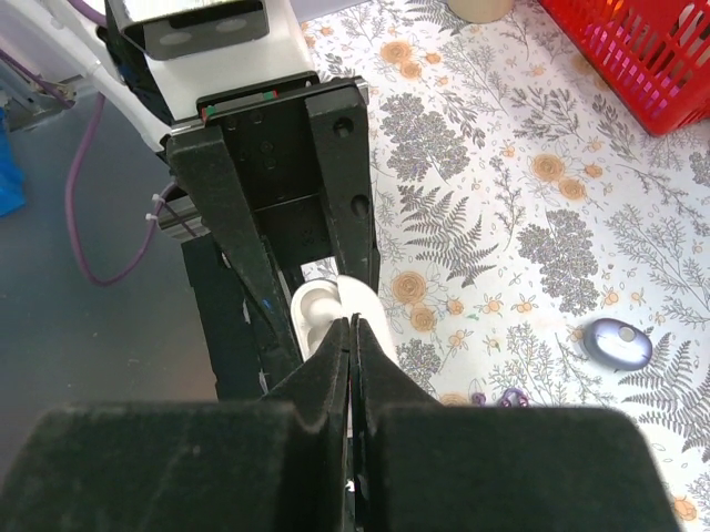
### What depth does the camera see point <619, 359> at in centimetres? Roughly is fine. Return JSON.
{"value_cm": 44}

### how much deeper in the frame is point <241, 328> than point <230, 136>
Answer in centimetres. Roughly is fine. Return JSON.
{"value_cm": 35}

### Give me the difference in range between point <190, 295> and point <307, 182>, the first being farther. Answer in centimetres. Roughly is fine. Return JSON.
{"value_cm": 34}

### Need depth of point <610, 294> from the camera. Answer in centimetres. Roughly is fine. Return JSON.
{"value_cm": 49}

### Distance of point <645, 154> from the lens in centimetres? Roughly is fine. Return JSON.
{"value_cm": 54}

